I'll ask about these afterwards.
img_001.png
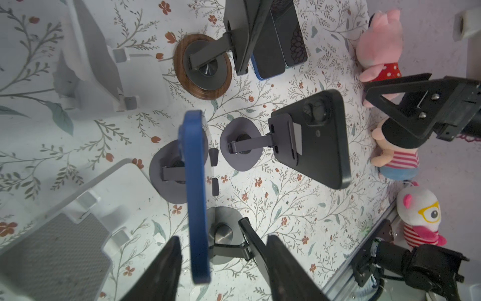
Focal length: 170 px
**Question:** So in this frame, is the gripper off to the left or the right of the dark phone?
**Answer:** Left

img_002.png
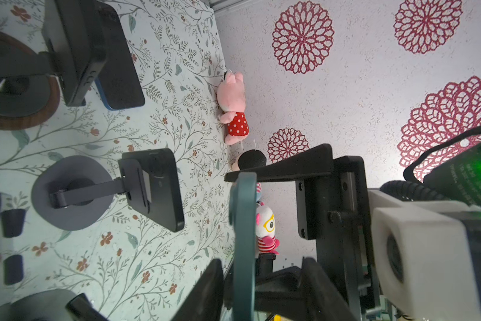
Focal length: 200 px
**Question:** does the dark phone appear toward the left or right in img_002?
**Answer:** Left

